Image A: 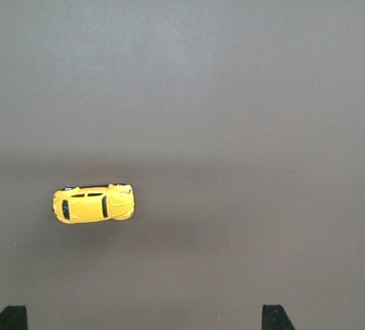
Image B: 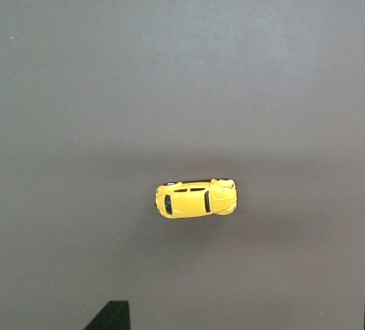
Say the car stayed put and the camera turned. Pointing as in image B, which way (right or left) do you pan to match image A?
Right.

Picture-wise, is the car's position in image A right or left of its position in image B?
Left.

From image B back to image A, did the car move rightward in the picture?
No.

